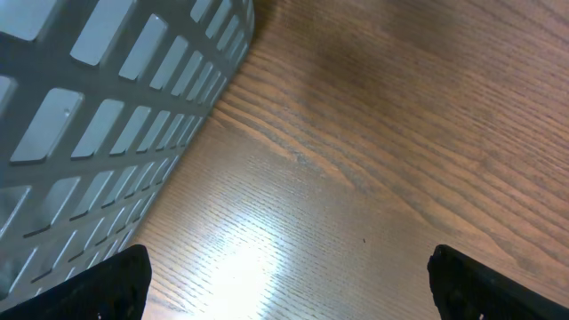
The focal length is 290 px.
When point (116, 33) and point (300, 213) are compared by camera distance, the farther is point (300, 213).
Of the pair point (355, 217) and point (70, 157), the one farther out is point (355, 217).
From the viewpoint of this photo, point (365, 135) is 10.6 in away.
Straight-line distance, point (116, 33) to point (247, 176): 7.8 in.
